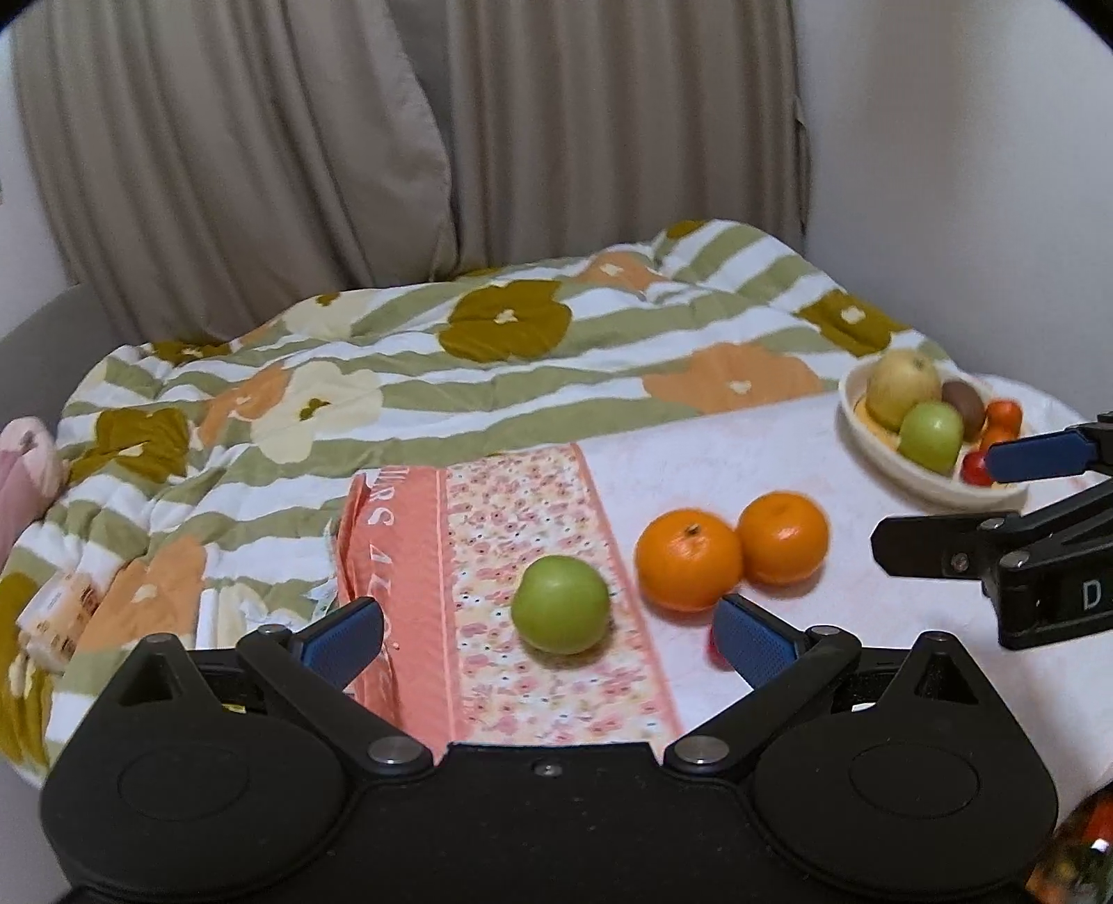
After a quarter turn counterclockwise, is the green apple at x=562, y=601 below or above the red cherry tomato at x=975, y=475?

Below

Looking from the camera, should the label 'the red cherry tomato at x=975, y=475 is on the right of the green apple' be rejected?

No

